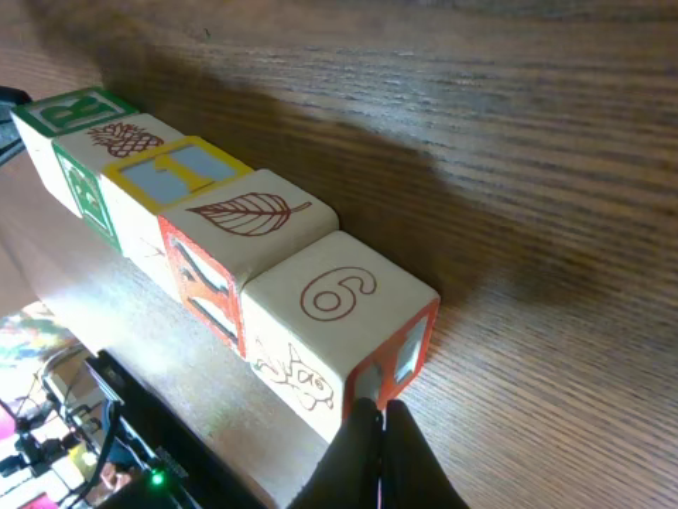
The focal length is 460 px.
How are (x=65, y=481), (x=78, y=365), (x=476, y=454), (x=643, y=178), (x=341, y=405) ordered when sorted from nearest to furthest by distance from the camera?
(x=643, y=178)
(x=341, y=405)
(x=476, y=454)
(x=65, y=481)
(x=78, y=365)

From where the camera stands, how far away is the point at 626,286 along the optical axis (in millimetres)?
68

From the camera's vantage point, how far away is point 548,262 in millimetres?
76

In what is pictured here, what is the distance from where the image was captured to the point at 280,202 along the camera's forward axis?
110 millimetres

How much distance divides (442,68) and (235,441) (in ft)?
0.94

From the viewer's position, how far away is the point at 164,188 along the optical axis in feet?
0.38

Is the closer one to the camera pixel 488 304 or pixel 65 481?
pixel 488 304

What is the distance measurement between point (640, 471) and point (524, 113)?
7.1cm

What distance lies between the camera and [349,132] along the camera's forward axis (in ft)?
0.32

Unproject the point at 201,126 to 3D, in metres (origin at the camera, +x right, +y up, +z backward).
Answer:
(-0.040, 0.038, -0.139)

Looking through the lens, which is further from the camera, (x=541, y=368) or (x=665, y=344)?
(x=541, y=368)

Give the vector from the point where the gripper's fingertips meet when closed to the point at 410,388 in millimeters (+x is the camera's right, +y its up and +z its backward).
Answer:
(12, -2, -31)

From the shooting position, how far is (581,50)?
0.190 feet

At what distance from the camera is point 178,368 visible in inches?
12.22

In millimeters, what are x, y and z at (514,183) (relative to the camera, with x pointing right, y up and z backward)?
(29, 12, -74)

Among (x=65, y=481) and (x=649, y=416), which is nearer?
(x=649, y=416)

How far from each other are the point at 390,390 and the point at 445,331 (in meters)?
0.02

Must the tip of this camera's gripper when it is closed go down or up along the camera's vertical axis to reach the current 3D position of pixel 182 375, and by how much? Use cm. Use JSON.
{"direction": "down", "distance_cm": 4.6}

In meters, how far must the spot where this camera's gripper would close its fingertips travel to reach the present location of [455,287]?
0.03

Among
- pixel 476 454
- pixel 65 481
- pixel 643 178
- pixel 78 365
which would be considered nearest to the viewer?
pixel 643 178

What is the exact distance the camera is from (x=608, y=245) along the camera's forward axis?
6.7cm

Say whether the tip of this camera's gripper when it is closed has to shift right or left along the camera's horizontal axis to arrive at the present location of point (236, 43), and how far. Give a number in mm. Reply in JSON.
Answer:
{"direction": "left", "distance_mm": 32}

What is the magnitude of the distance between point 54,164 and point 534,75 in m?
0.14

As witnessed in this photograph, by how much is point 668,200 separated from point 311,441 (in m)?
0.18

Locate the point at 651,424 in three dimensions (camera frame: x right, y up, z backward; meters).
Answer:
(0.055, -0.030, -0.076)

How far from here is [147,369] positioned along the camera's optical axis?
39.0 centimetres

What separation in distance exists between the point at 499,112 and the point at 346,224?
0.162 feet
